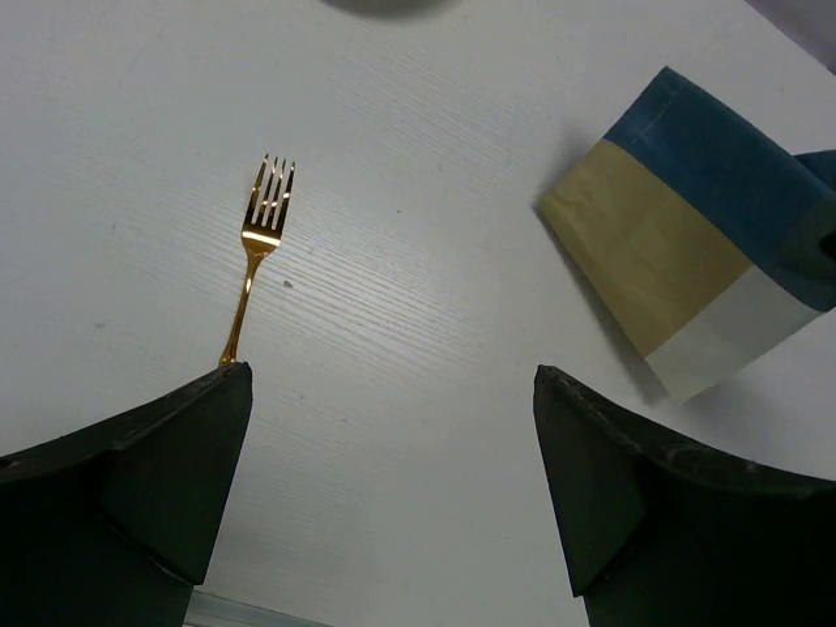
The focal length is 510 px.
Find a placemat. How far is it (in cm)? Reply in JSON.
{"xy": [692, 250], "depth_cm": 37.5}
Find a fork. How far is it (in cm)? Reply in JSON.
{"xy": [259, 241], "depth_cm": 35.6}
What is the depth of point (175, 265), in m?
0.338
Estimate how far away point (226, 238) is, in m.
0.350
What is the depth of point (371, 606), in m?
0.363
